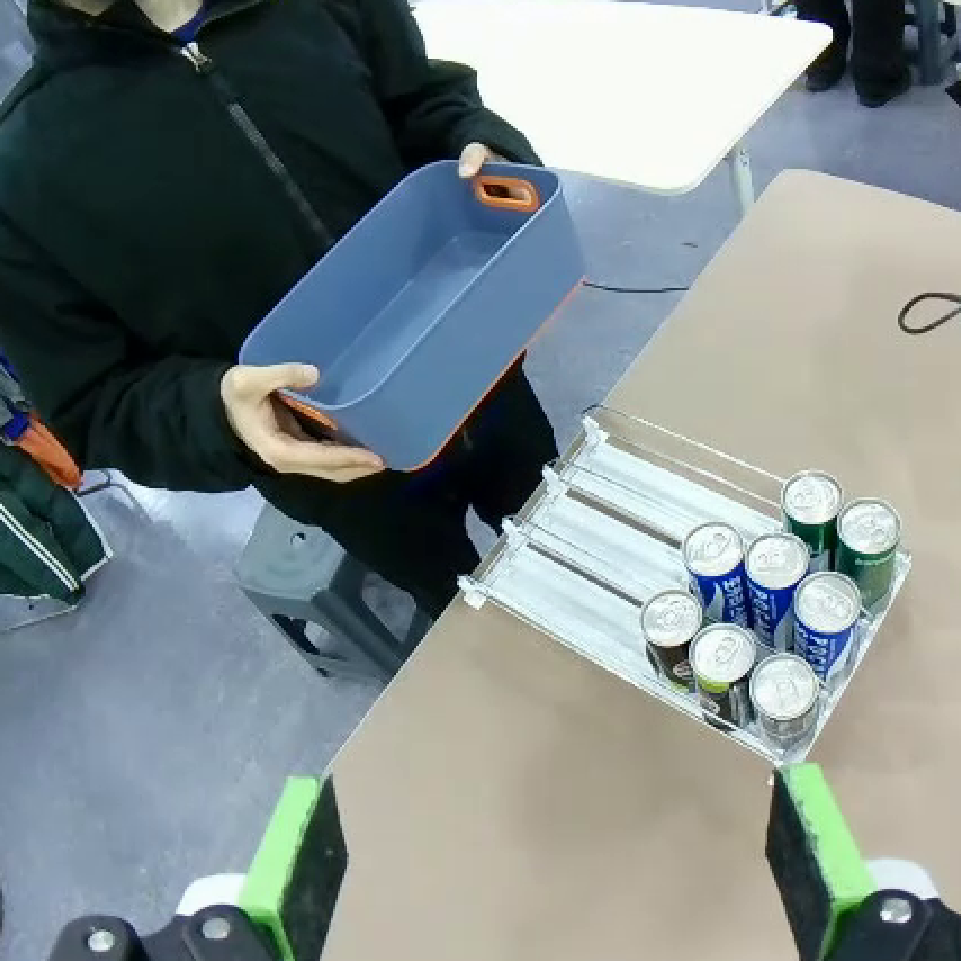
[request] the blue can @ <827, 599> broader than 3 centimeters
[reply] Yes.
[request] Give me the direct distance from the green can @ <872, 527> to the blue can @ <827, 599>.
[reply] About 7.4 centimeters.
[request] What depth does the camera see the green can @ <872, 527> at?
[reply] 61.2 centimeters from the camera.
